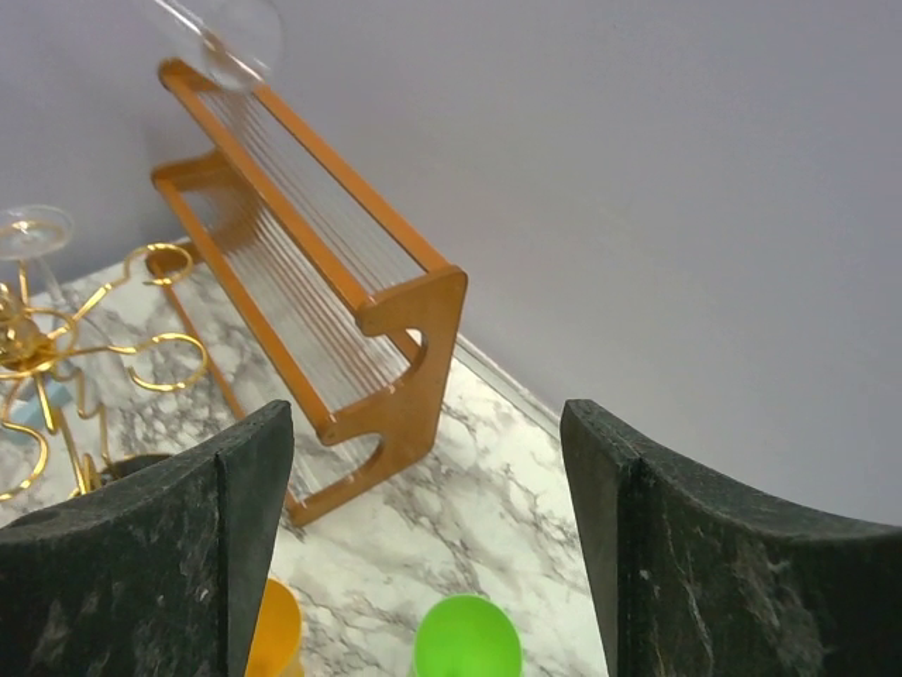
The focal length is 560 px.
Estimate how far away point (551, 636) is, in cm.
57.7
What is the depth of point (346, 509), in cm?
63.9
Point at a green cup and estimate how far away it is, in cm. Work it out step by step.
Location: (468, 638)
Edge pixels: (416, 636), (517, 636)
Size in pixels = 517 - 416 = 101 px
Actual size ≈ 7.9 cm
Depth = focal length × actual size / size in pixels = 560 × 7.9 / 101 = 43.8 cm
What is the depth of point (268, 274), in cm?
88.2
